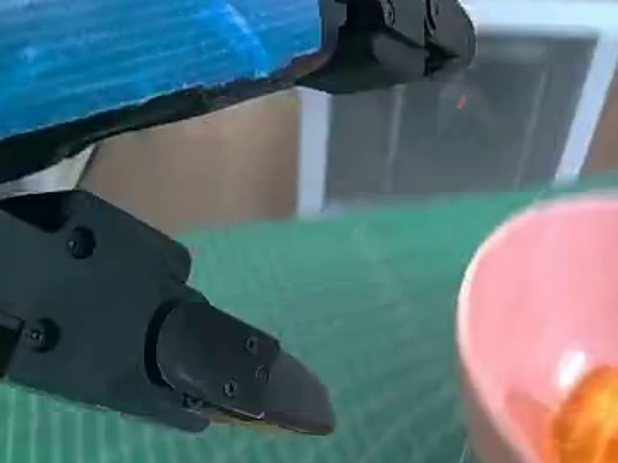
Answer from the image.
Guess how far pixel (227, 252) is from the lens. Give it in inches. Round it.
Approximately 17 in.

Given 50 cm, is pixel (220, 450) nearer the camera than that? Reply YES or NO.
YES

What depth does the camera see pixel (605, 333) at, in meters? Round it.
The camera is 0.30 m from pixel (605, 333).

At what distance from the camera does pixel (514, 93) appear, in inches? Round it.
It's roughly 46 in from the lens.

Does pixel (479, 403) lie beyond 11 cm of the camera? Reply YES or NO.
YES

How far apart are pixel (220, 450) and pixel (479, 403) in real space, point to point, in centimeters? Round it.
14 cm or so.

